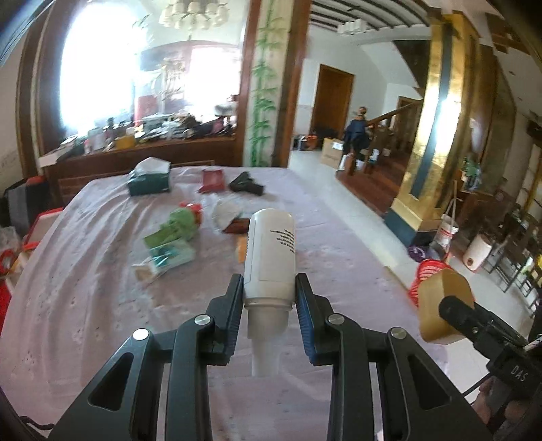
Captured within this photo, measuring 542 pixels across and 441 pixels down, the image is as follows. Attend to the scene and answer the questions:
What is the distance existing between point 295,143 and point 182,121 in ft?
12.237

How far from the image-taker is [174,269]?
0.367 meters

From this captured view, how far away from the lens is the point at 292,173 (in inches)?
33.59

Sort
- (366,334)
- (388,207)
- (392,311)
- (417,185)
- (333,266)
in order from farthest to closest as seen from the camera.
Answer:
1. (388,207)
2. (417,185)
3. (333,266)
4. (392,311)
5. (366,334)

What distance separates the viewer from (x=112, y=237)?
39.8 cm

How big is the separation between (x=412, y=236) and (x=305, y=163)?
2365 mm

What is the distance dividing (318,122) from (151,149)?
15.204 ft

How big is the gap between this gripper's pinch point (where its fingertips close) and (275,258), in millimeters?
25

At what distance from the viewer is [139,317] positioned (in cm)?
26.6

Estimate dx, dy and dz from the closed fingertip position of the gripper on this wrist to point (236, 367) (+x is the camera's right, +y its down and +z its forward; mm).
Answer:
(-45, 159, 102)

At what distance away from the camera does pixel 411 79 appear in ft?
10.337

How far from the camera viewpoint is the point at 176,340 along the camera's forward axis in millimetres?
62

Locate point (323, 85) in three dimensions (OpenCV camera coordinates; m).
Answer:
(1.272, -3.297, 3.996)

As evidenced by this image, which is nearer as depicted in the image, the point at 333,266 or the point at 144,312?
the point at 144,312

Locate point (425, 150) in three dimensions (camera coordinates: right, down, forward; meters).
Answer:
(1.500, -0.716, 1.488)

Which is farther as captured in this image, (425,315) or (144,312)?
(144,312)

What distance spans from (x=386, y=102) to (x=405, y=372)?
634.9 cm

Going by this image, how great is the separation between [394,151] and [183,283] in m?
3.687

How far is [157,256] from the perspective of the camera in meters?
0.345

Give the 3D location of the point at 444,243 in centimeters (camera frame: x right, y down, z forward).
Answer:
(196.3, 20.1, 171.3)

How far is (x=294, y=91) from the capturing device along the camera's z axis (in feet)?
2.967

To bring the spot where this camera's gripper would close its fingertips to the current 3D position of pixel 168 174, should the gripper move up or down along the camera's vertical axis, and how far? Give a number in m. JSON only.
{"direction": "up", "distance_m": 0.200}

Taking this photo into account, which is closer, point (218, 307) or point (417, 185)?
point (218, 307)

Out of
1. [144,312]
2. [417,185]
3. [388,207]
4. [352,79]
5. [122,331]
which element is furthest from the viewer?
[352,79]

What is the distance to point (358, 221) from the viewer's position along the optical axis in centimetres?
214.4

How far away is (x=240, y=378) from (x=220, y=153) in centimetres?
95.8

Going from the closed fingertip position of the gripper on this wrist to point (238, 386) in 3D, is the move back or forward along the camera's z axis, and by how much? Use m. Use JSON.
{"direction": "forward", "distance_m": 0.080}
